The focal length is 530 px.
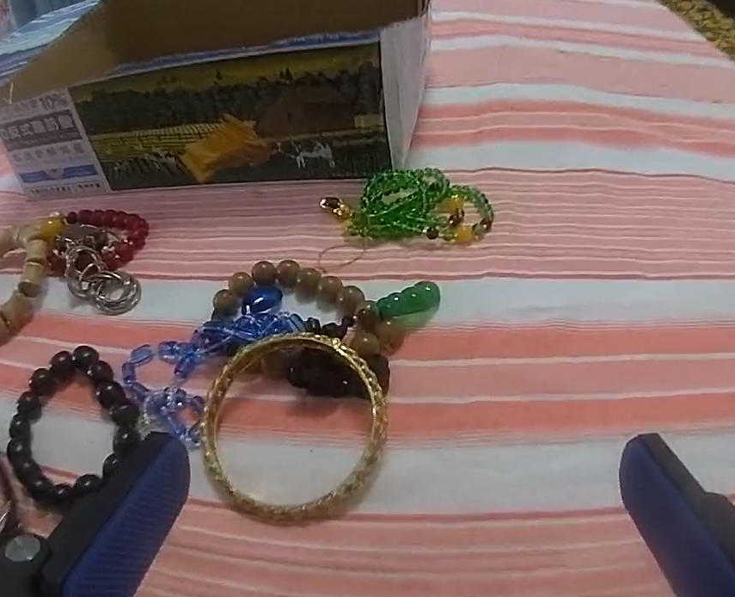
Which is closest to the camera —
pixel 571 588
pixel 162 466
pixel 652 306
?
pixel 162 466

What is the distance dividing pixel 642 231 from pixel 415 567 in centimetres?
18.8

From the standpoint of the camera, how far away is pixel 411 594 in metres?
0.14

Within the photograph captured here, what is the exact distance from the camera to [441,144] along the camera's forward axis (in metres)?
0.30

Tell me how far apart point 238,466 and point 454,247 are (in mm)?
135

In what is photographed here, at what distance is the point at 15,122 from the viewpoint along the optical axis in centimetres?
27.4

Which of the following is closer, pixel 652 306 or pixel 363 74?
pixel 652 306

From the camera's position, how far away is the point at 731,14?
177.0cm

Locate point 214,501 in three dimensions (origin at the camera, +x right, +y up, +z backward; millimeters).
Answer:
(-53, -69, -167)

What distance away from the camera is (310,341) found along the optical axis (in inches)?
7.45

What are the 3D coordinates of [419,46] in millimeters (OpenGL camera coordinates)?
(26, 131, -252)

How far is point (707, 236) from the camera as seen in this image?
0.23 metres

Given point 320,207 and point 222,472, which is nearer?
point 222,472

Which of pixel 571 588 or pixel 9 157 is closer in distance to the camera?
pixel 571 588

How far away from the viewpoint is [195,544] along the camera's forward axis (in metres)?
0.15

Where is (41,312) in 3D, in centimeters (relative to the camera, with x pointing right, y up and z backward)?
(-17.3, -0.9, -24.2)

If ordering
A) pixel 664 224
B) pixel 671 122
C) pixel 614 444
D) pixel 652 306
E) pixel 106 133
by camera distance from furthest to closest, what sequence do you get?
pixel 671 122, pixel 106 133, pixel 664 224, pixel 652 306, pixel 614 444

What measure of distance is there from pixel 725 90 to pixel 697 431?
32.9cm

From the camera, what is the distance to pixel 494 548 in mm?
146

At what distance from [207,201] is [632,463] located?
257 millimetres

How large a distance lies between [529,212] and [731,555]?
21.0 centimetres

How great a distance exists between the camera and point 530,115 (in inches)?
12.48

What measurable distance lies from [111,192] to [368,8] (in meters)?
0.25
